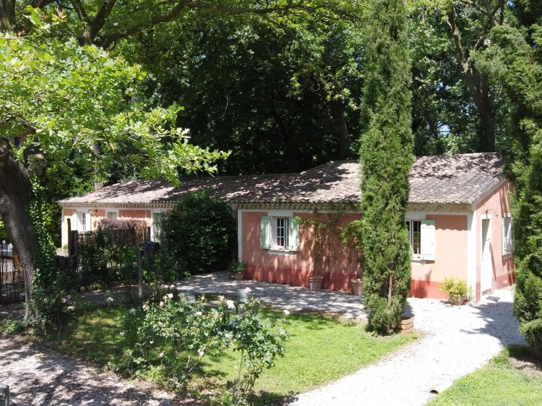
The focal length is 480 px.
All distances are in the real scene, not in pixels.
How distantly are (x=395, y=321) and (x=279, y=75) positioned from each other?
1747cm

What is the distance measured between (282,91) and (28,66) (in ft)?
65.9

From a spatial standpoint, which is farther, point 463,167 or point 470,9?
point 470,9

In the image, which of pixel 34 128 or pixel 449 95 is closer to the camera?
pixel 34 128

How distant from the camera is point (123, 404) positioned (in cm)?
632

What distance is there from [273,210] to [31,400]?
448 inches

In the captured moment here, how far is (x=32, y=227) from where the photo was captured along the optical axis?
10.4 metres

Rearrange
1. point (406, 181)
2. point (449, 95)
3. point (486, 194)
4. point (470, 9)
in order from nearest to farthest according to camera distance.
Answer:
point (406, 181)
point (486, 194)
point (470, 9)
point (449, 95)

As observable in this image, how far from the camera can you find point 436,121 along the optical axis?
27.7 metres

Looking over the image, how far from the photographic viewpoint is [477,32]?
22.8 meters

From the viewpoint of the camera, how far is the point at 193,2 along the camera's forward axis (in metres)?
14.5

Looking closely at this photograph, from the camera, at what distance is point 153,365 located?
7.80 m

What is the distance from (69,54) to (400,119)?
6336 millimetres

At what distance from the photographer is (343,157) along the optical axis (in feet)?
83.3

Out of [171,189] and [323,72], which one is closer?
[323,72]

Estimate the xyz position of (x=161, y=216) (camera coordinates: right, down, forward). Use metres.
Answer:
(-4.54, 0.54, 19.75)

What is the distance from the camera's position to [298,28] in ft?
57.9

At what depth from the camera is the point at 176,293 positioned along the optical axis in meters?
13.7

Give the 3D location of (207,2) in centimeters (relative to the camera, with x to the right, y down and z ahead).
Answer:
(-199, -630, 1497)

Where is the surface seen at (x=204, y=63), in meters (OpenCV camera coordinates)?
(-3.33, -6.91, 23.74)

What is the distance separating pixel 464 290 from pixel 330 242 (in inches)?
168

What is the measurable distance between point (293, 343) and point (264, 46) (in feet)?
58.4

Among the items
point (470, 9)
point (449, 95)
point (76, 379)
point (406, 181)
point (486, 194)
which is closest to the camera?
point (76, 379)
